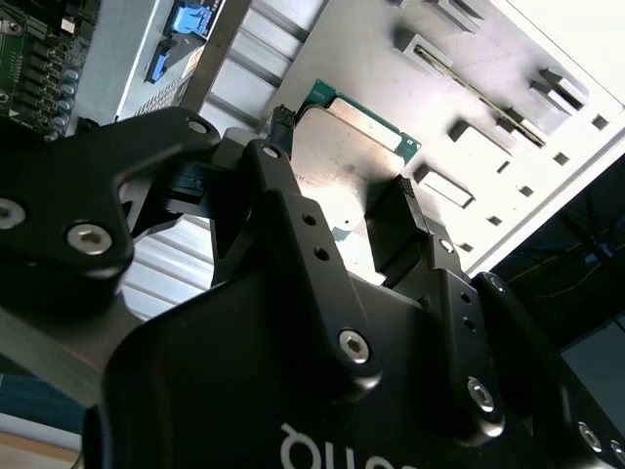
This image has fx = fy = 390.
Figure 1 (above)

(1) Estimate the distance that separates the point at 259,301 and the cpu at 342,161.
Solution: 8.5 centimetres.
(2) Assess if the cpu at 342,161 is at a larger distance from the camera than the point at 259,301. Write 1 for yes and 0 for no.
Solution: 1
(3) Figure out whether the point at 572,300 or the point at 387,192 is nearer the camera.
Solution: The point at 387,192.
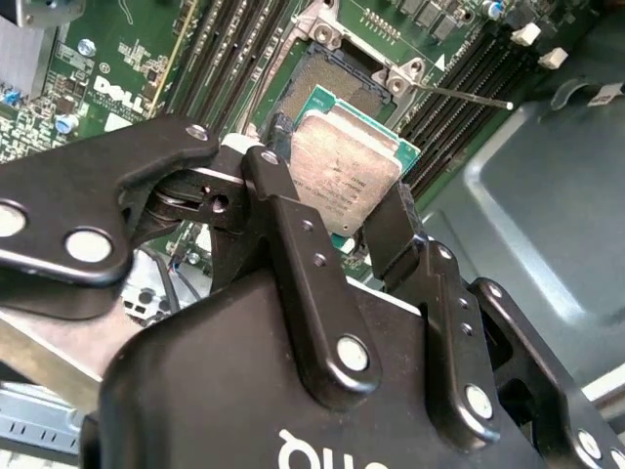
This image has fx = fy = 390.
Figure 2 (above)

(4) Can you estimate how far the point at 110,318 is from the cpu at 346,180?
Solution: 10.3 centimetres.
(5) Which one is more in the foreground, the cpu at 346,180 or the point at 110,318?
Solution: The point at 110,318.
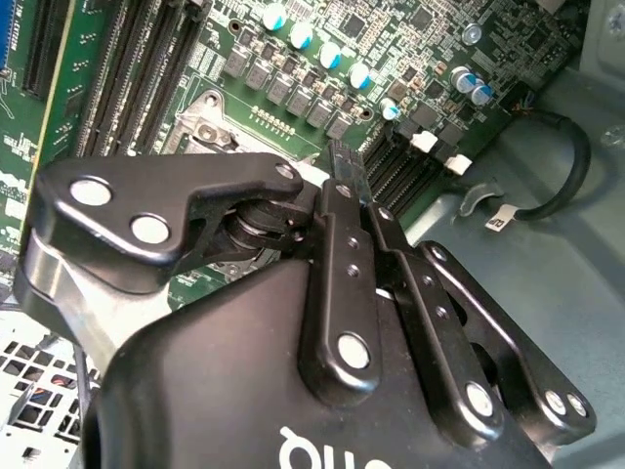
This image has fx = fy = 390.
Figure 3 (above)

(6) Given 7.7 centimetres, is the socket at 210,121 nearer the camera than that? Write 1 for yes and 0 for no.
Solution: 0
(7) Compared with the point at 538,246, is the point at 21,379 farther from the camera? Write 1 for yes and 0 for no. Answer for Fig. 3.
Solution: 1
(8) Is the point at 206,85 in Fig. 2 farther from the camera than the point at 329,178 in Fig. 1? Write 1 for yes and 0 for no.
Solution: 1
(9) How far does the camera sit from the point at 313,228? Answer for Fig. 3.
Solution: 10.9 centimetres.
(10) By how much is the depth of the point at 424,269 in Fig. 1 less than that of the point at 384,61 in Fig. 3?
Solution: 4.8 centimetres.
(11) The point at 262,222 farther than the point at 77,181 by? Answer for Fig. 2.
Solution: 2.3 centimetres.
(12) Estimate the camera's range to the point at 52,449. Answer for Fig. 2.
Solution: 26.7 centimetres.
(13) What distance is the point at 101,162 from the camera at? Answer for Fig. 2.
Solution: 7.7 centimetres.
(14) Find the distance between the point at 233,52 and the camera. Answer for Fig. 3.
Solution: 15.9 centimetres.
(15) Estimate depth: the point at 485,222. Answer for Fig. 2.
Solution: 20.5 centimetres.
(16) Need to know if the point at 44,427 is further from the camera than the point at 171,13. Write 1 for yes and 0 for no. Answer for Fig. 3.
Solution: 1
